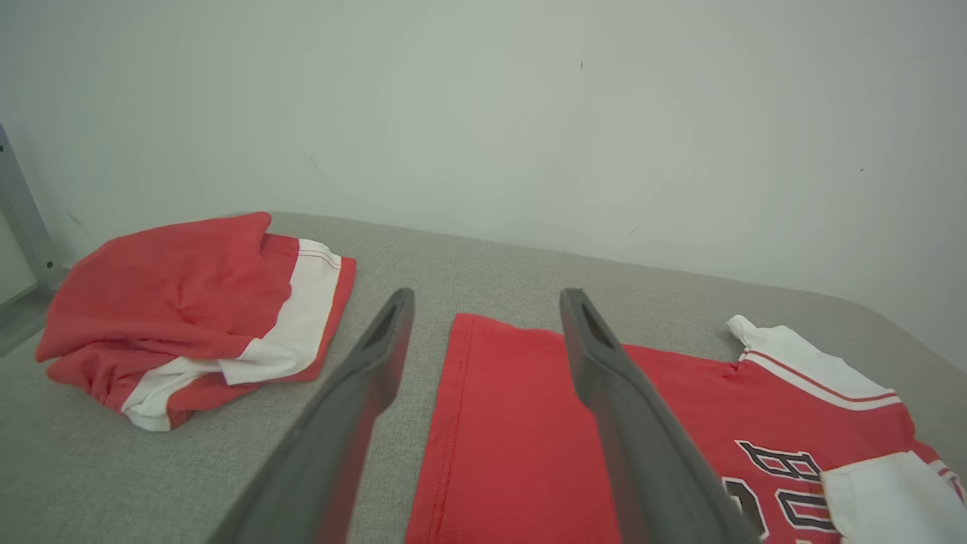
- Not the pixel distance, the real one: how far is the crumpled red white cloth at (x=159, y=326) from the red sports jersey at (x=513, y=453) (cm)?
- ~21.9 cm.
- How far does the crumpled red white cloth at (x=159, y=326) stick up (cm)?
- ~7.5 cm.
